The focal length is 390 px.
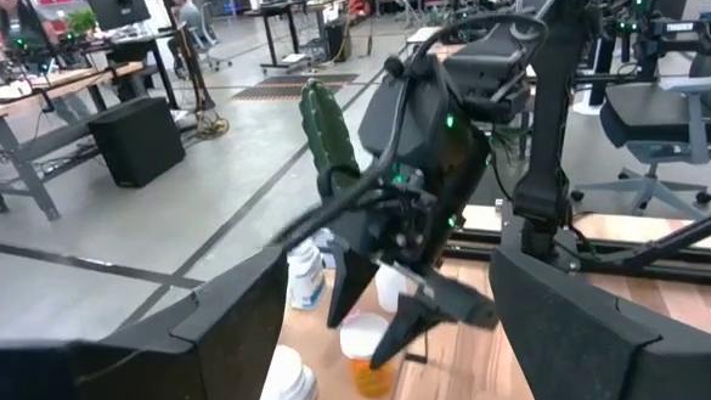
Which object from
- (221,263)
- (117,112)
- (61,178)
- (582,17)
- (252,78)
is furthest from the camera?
(252,78)

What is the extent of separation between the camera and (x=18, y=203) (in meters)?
3.126

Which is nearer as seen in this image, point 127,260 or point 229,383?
point 229,383

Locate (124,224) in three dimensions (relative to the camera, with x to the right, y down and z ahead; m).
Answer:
(-1.583, 0.166, 2.710)

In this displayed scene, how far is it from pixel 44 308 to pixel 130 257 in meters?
0.466

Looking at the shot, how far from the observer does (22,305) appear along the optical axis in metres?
2.073

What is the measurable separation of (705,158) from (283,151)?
2.870 meters

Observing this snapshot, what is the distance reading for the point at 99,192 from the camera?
316.5cm

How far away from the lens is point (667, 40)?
1349 mm

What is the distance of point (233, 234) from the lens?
2.458 m

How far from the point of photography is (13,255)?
249.6cm

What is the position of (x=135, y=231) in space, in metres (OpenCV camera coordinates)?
(-1.454, 0.208, 2.614)

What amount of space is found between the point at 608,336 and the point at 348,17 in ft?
20.320

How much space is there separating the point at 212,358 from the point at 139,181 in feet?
11.562

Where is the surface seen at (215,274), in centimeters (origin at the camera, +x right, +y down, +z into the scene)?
(-75.5, 40.0, 214.1)

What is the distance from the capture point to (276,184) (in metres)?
2.974

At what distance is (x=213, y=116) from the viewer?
437.8 cm

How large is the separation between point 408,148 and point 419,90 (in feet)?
0.145

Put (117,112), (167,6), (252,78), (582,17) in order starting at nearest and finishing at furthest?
(582,17) → (117,112) → (167,6) → (252,78)

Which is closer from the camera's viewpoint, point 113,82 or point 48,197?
point 48,197

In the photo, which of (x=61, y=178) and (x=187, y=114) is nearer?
(x=61, y=178)

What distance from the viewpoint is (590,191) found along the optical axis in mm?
2292

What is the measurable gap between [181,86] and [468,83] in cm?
525.9
